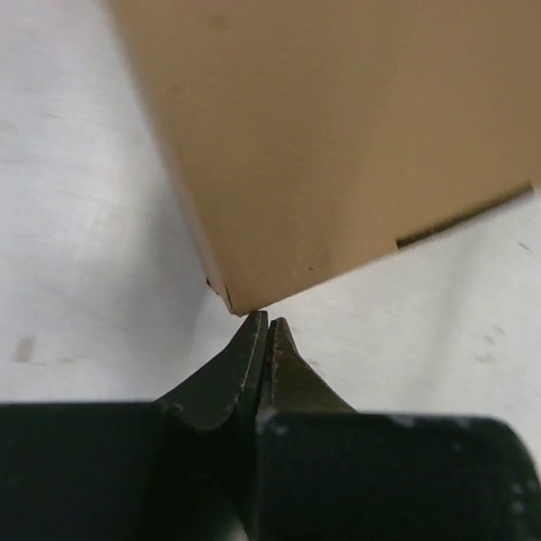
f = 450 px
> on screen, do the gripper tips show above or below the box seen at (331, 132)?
below
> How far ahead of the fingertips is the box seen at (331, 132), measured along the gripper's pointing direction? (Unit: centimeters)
6.6
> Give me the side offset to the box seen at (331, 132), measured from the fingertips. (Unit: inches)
right 0.9
